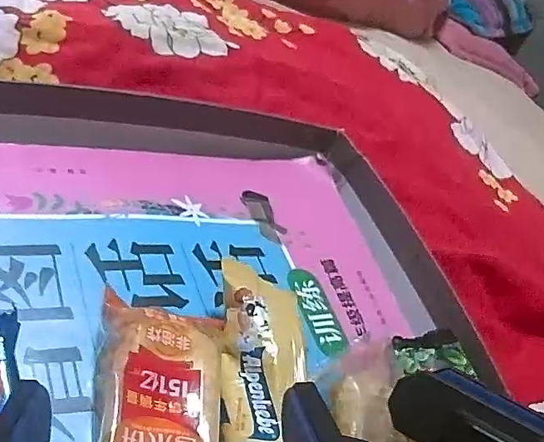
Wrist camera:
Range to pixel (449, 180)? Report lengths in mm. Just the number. 419
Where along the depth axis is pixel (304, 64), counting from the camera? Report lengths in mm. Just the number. 456
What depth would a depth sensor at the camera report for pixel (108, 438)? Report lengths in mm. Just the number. 127
